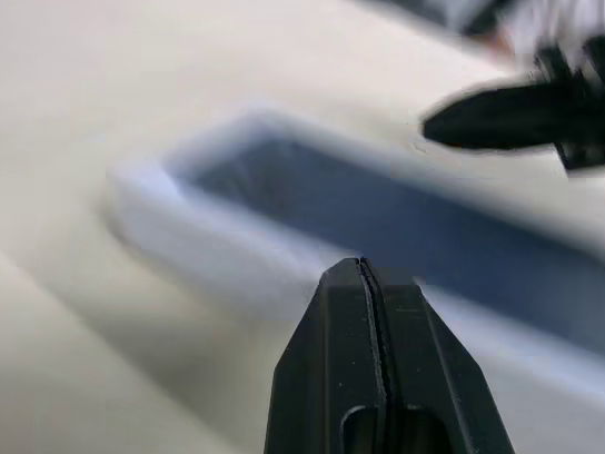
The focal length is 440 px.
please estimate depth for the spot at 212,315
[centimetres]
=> 13.9 cm.
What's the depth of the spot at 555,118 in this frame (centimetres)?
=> Approximately 19.0 cm.
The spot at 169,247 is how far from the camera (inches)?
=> Approximately 6.0 in.
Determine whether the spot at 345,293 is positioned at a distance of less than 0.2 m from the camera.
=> yes
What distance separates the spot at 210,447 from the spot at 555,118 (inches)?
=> About 7.4 in apart.
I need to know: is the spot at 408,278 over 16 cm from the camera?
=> no
